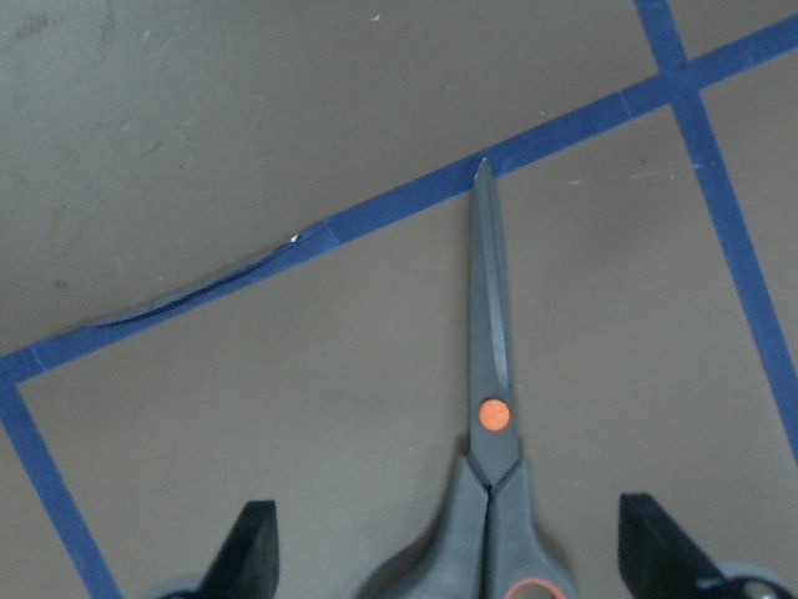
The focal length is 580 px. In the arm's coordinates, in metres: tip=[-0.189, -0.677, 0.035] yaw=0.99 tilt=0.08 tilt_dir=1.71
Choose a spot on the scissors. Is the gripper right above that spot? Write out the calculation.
Scissors: pixel (489, 411)
Spot straight below the gripper: (431, 468)
Offset right in the picture ≈ 0.019 m
Offset up in the picture ≈ 0.021 m
Picture right, in the arm's axes = (cos(yaw), sin(yaw)) = (cos(0.99), sin(0.99)) = (0.549, 0.836)
Picture up, in the arm's axes = (-sin(yaw), cos(yaw)) = (-0.836, 0.549)
Move = offset right × picture right + offset up × picture up = 0.019 × (0.549, 0.836) + 0.021 × (-0.836, 0.549) = (-0.007, 0.027) m
New position = tip + move = (-0.189, -0.677) + (-0.007, 0.027) = (-0.196, -0.650) m
Length of the move = √((-0.007)² + 0.027²) = 0.028 m
Lined up (within 0.02 m)? 0.028 ≥ 0.02, so no
